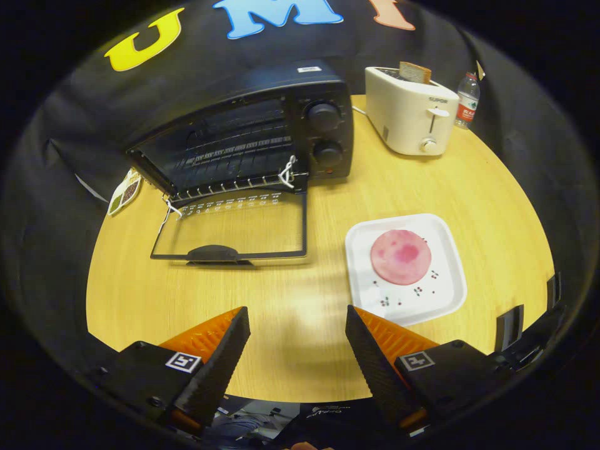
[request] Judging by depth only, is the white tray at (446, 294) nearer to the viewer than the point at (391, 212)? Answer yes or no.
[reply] Yes.
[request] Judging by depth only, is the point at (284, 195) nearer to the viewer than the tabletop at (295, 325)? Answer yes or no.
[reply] No.
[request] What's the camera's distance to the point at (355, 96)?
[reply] Estimated at 0.516 meters.
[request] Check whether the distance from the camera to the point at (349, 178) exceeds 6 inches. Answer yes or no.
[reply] Yes.
